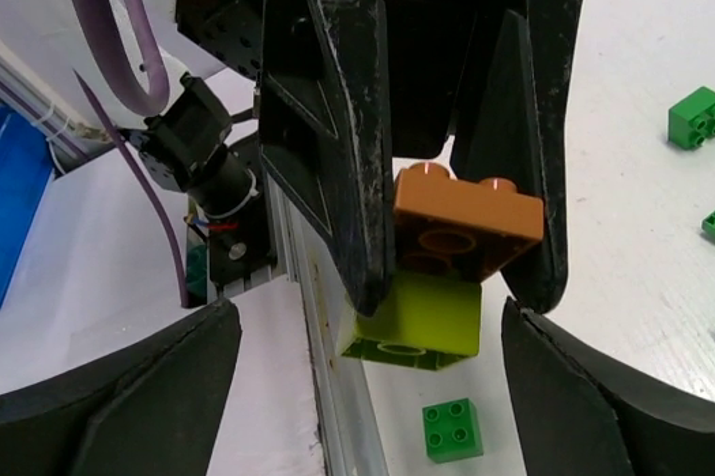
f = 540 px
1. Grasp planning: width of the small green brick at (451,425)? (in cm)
3.4 cm.
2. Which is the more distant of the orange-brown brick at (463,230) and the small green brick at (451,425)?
The small green brick.
